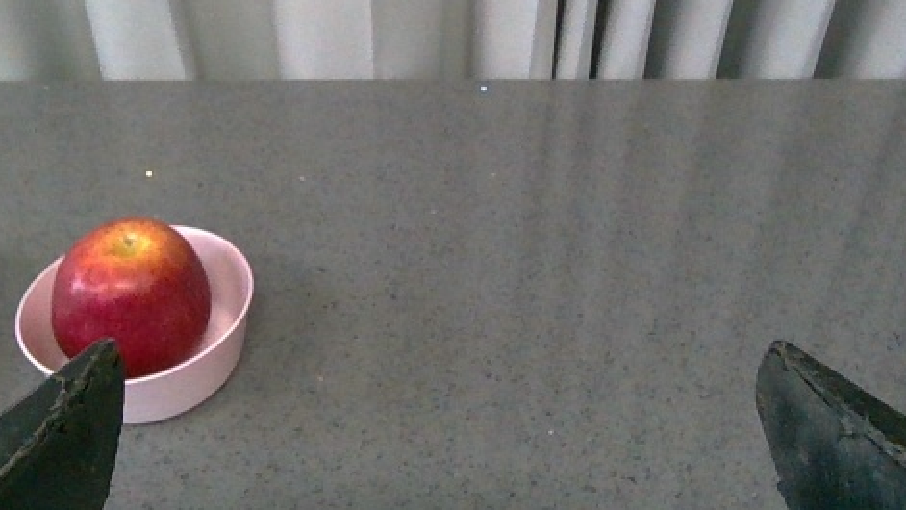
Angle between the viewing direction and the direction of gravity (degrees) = 53°
